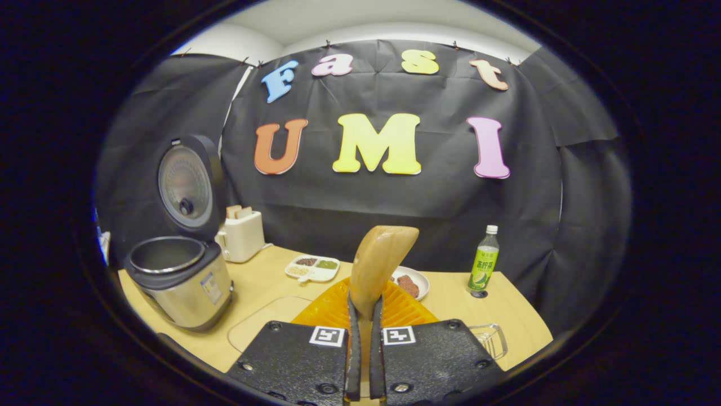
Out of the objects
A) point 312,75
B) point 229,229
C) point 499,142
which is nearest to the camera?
point 229,229

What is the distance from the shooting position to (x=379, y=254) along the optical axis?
9.8 cm

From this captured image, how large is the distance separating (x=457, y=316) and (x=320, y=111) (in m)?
1.006

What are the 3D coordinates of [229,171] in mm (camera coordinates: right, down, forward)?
(-692, -215, 752)

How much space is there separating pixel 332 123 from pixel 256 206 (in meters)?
0.573

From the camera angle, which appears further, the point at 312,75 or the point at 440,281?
the point at 312,75

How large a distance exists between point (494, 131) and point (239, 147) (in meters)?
1.214

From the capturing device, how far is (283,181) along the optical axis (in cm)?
76.1

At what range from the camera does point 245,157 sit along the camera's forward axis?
2.466 ft

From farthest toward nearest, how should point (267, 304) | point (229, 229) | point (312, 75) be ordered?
1. point (312, 75)
2. point (229, 229)
3. point (267, 304)

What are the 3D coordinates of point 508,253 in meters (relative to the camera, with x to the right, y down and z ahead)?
(0.632, 0.225, 0.553)

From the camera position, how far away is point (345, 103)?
2.389 ft

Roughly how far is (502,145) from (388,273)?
792mm

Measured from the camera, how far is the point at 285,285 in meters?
0.423

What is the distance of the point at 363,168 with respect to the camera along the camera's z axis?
0.717 m

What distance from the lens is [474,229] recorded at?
60.3cm

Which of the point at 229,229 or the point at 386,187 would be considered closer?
the point at 229,229

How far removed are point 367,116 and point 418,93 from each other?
28.0 centimetres

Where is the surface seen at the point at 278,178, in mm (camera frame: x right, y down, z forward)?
(-378, -149, 764)

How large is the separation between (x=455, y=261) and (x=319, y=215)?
0.608 m

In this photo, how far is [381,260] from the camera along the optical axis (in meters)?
0.098

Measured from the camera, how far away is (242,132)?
0.735 meters
